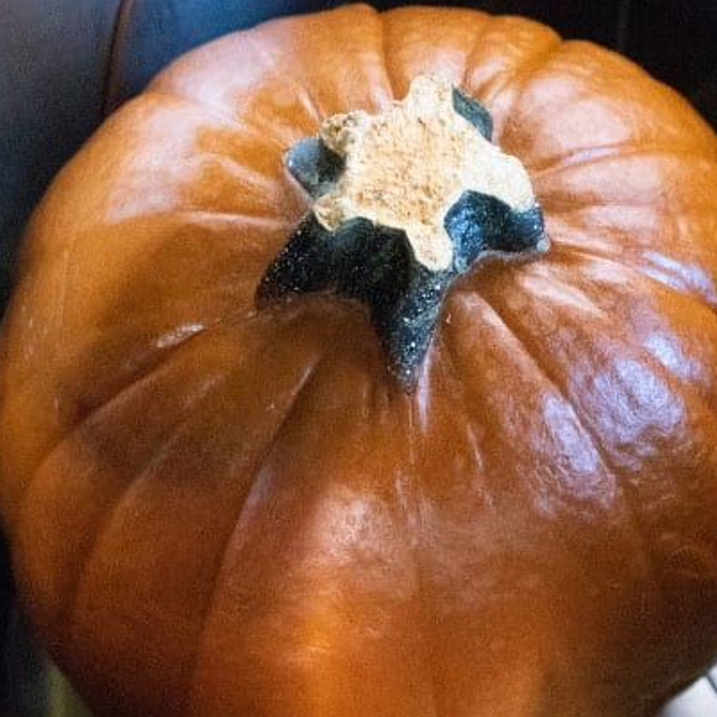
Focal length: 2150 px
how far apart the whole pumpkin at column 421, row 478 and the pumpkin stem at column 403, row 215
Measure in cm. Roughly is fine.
The actual distance between the whole pumpkin at column 421, row 478 and the pumpkin stem at column 403, row 215 is close to 5 centimeters.
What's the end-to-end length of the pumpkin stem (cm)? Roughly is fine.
At its longest, the pumpkin stem measures roughly 5 centimeters.
